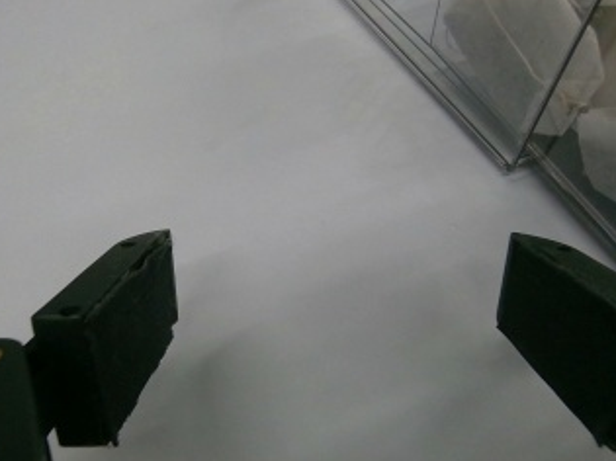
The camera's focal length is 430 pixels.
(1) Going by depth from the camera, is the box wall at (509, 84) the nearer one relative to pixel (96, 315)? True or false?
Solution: False
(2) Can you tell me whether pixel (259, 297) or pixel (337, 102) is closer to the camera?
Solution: Pixel (259, 297)
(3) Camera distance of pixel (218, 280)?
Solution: 12.5 centimetres
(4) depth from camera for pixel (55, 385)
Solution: 5.9 centimetres
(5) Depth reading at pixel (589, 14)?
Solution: 9.8 centimetres
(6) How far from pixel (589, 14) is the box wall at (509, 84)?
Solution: 2.9 centimetres
